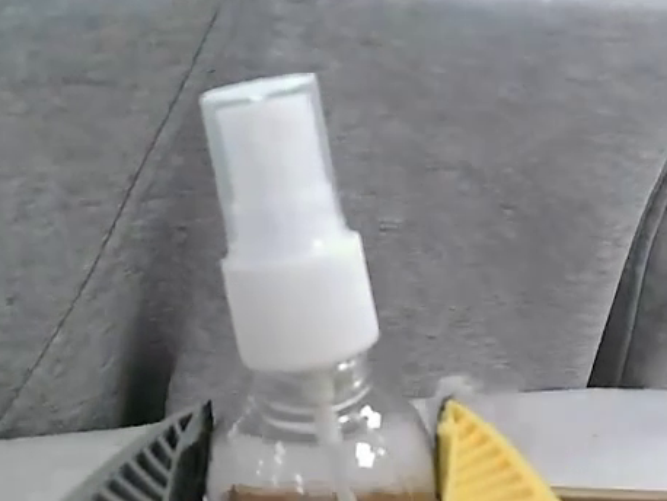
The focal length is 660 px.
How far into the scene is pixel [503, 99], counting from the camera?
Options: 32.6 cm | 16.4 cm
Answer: 32.6 cm
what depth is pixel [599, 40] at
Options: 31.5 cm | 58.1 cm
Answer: 31.5 cm
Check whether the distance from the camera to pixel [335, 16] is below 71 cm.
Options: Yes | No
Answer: Yes
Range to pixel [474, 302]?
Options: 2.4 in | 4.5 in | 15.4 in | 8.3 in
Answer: 15.4 in
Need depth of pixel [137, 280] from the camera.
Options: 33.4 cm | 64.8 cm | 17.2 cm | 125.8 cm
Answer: 33.4 cm
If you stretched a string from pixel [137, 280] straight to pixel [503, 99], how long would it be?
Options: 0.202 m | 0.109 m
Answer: 0.202 m
